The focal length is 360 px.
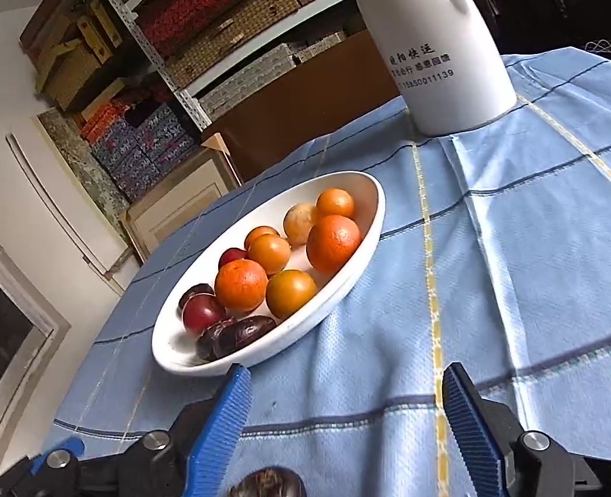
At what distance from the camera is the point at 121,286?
1.51 metres

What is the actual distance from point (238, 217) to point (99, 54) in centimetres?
131.1

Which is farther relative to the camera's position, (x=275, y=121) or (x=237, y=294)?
(x=275, y=121)

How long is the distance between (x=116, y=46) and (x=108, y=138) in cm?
44.3

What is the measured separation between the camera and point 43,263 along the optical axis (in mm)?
1200

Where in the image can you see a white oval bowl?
[370,224]

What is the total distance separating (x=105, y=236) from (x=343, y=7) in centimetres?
137.9

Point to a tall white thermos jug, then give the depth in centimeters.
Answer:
(434,30), 31.8 centimeters

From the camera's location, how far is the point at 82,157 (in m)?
1.47

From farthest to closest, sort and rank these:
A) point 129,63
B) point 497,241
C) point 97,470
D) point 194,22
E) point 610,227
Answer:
point 129,63
point 194,22
point 497,241
point 610,227
point 97,470

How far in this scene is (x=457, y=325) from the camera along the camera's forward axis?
0.19 m

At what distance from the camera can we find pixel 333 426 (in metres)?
0.18

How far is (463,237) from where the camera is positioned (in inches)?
9.33

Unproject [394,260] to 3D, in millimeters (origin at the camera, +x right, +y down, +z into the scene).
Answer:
(67, 9, 267)

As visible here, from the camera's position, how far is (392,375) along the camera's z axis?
0.604ft

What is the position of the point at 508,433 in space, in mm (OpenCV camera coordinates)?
(48, 44, 68)

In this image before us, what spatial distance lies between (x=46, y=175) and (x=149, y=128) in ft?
1.72

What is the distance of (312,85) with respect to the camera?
1.16 metres

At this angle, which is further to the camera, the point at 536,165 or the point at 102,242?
the point at 102,242
